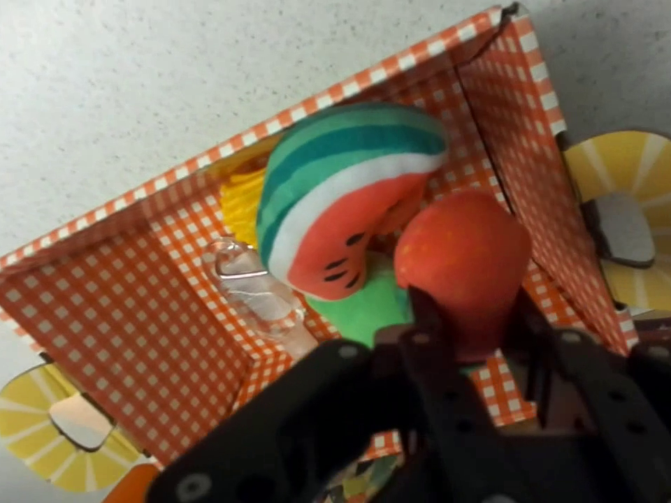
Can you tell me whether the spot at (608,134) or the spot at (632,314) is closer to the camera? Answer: The spot at (608,134) is closer to the camera.
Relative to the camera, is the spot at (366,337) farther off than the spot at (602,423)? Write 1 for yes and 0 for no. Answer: 1
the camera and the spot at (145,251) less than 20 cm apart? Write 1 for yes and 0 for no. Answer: 0
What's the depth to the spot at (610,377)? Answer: The depth is 10.8 cm.
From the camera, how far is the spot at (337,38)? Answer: Looks like 26.2 cm.
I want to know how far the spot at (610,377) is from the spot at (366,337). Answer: Somewhere around 16.4 cm.
